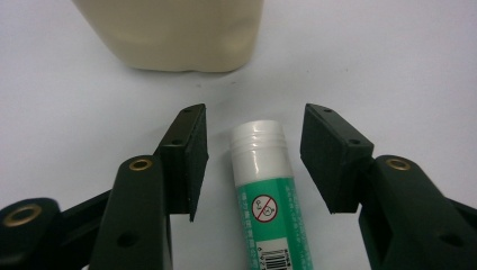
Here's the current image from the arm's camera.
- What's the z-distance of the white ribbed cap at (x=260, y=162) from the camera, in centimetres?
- 10.0 centimetres
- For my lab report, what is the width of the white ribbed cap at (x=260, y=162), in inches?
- 0.9 inches
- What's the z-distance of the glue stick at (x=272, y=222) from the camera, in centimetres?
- 9.1 centimetres
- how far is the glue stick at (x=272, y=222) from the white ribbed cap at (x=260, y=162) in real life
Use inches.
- 0.9 inches
